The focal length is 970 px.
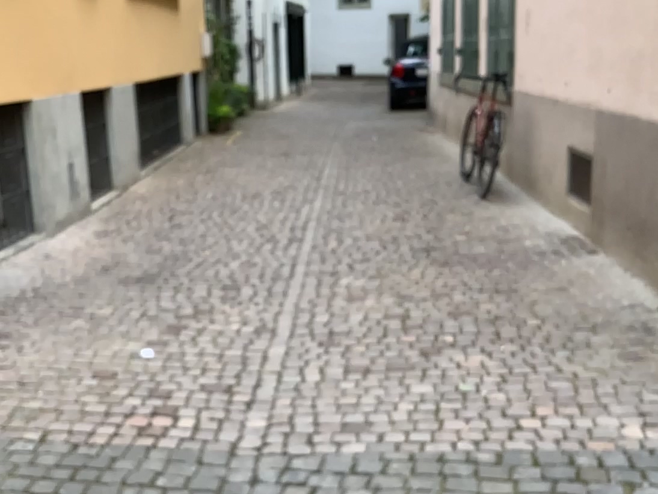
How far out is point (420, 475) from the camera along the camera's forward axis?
10.9 feet

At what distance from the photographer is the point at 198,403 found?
13.2ft

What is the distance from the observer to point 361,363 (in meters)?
4.49

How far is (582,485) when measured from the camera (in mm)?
3184

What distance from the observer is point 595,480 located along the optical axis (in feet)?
10.5

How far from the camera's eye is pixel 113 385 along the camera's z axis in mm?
4220

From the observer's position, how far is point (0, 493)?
3.15m

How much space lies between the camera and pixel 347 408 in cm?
395

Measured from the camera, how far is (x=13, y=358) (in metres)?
4.54
